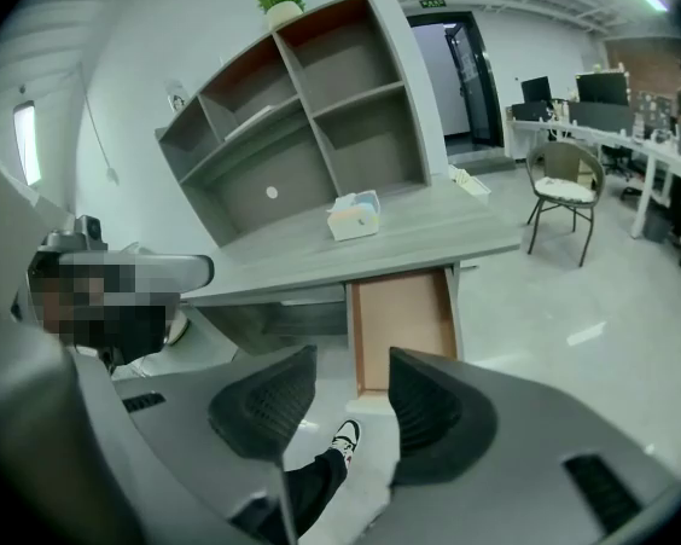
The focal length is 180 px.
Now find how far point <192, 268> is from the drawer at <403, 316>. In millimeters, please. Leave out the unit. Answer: 327
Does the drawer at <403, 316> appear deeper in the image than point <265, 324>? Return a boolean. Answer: false
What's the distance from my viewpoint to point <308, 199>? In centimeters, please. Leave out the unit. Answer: 64.3
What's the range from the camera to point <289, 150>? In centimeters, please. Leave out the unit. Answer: 53.2
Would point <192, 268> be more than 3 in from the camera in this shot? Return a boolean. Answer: true
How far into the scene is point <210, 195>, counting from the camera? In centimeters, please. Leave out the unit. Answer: 67.2
